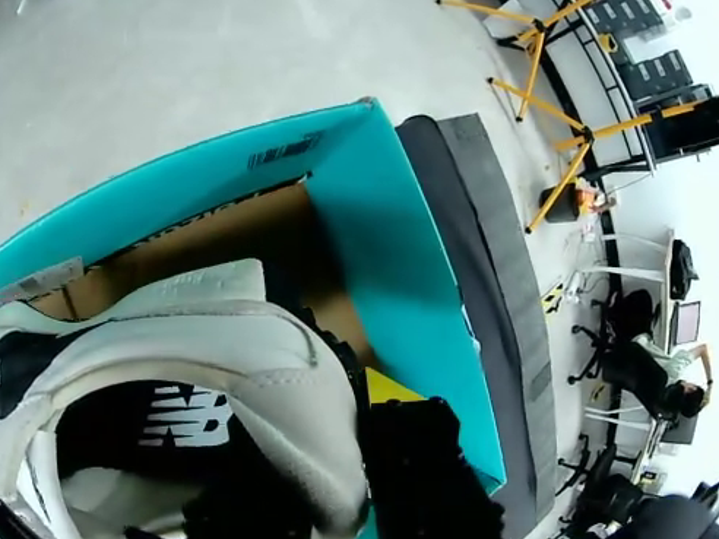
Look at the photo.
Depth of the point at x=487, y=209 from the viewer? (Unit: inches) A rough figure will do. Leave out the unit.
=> 15
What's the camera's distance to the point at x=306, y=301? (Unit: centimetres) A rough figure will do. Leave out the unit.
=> 27
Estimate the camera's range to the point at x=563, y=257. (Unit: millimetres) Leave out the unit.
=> 1694
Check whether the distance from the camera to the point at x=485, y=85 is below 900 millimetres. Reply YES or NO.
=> NO
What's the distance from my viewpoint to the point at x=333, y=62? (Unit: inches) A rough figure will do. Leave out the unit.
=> 43
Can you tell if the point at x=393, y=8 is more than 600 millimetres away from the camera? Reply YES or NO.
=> YES
